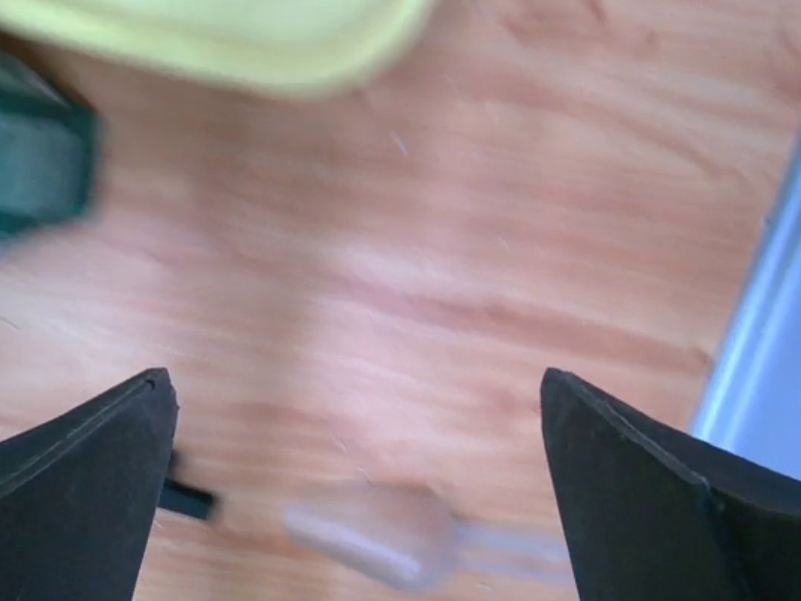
Prompt: how far do I still have to push forward to be even with the pale yellow litter box at (277, 21)
A: 17 cm B: 9 cm
Response: A

Prompt: How far from the tips of my gripper is the scoop at (387, 529)?
A: 172 cm B: 30 cm C: 96 cm D: 54 cm
Response: B

Prompt: Which way must you shift to be aligned with the pale yellow litter box at (277, 21): left or right?
A: left B: right
Response: A

